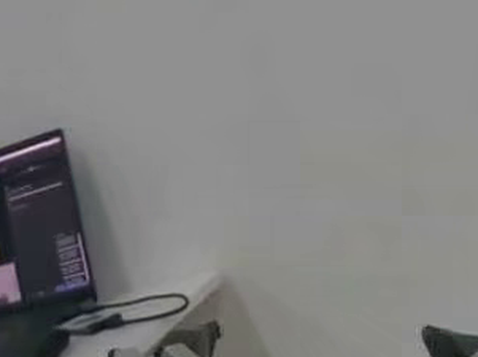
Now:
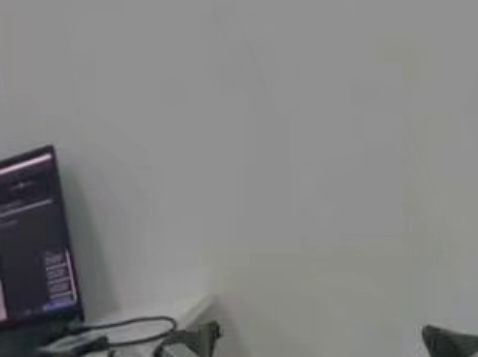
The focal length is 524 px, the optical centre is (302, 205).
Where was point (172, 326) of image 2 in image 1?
[184, 302]
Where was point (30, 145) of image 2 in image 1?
[39, 130]
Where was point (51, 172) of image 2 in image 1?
[61, 155]
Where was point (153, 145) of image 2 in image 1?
[160, 126]
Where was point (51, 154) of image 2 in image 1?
[60, 138]
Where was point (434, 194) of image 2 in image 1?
[440, 170]
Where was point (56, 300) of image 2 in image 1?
[69, 281]
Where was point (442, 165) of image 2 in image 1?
[448, 141]
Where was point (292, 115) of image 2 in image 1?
[299, 93]
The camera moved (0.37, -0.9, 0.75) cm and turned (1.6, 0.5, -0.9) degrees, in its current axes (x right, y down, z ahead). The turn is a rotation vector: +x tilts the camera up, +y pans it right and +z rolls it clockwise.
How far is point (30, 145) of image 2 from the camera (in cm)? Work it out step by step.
Match in image 1: (39, 130)
Lens distortion: small
Without the rotation = (39, 130) rotated by (-1.6, -0.5, 0.9) degrees = (35, 140)
Shift in x = 35 − 30 = 5 px, too small to triangulate
Depth by eye ≈ 79.6 cm
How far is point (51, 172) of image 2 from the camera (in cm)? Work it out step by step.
Match in image 1: (61, 155)
Lens distortion: small
Without the rotation = (61, 155) rotated by (-1.6, -0.5, 0.9) degrees = (57, 166)
Shift in x = 57 − 51 = 6 px, too small to triangulate
Depth by eye ≈ 76.0 cm
